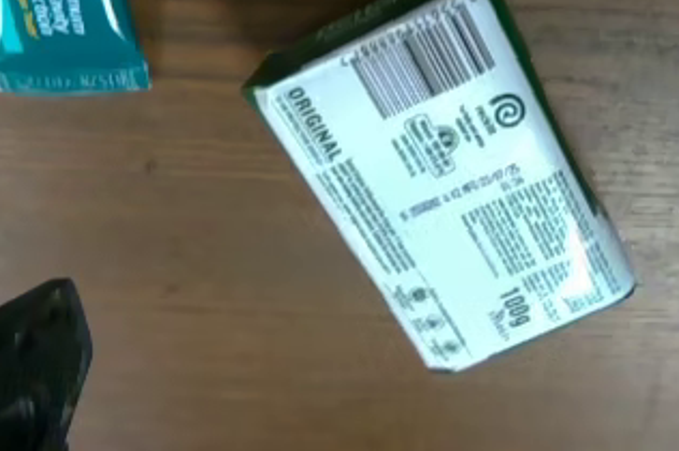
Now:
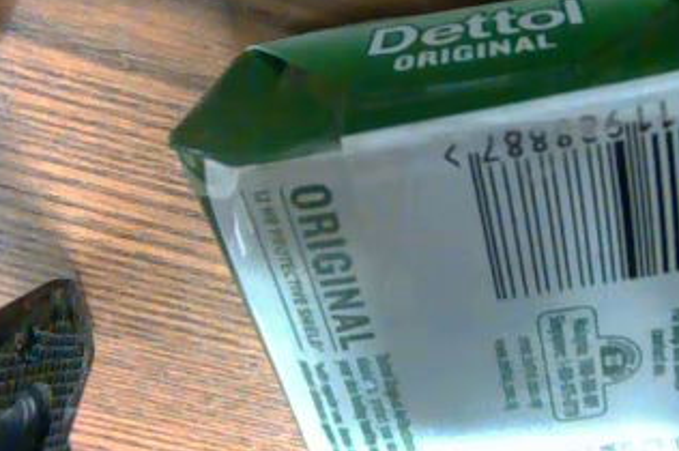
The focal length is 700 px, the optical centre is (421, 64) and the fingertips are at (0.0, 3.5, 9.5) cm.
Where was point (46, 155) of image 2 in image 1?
[187, 136]
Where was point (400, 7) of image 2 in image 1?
[329, 18]
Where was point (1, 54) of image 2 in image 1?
[158, 88]
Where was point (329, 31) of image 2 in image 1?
[302, 37]
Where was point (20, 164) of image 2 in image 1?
[176, 143]
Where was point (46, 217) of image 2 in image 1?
[193, 170]
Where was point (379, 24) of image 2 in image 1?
[321, 28]
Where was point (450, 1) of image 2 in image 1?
[351, 9]
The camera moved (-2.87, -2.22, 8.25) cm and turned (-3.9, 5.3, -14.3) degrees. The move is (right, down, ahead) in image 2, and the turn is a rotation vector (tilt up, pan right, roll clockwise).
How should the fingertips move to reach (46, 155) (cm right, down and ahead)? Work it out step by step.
Same point in image 1: (187, 136)
Lens distortion: small
With the camera's turn undone = (187, 136) rotated by (3.9, -5.3, 14.3) degrees = (109, 20)
Disparity in y = 20 − 155 = -135 px
Pixels from centre = 20 − 64 = -44 px
Depth = (focal length × move down − pixels from centre × move ahead) / disparity = (700 × (-2.22) − (-44) × 8.25) / (-135) = (-1554 − (-363)) / (-135) = -1191 / (-135) = 8.8 cm
Right of the camera = (x − centre x) × depth / focal length = (46 − 421) × 8.8 / 700 = -4.7 cm
Down from the camera = (y − centre y) × depth / focal length = (155 − 64) × 8.8 / 700 = 1.1 cm
Offset = (right, down, depth) − fingertips = (-4.7, 1.1, 8.8) − (0.0, 3.5, 9.5) = (-4.7, -2.4, -0.7) cm
Is that point where the fingertips would close? no
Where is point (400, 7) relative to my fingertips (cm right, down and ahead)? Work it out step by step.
Same point in image 1: (329, 18)
Lens distortion: small
With the camera's turn undone = (329, 18) rotated by (3.9, -5.3, 14.3) degrees = (282, -61)
Disparity in x = 282 − 400 = -118 px
Pixels from centre = 282 − 421 = -139 px
Depth = (focal length × move right − pixels from centre × move ahead) / disparity = (700 × (-2.87) − (-139) × 8.25) / (-118) = (-2009 − (-1146.75)) / (-118) = -862.25 / (-118) = 7.3 cm
Right of the camera = (x − centre x) × depth / focal length = (400 − 421) × 7.3 / 700 = -0.2 cm
Down from the camera = (y − centre y) × depth / focal length = (7 − 64) × 7.3 / 700 = -0.6 cm
Offset = (right, down, depth) − fingertips = (-0.2, -0.6, 7.3) − (0.0, 3.5, 9.5) = (-0.2, -4.1, -2.2) cm
Is that point where the fingertips would close? no
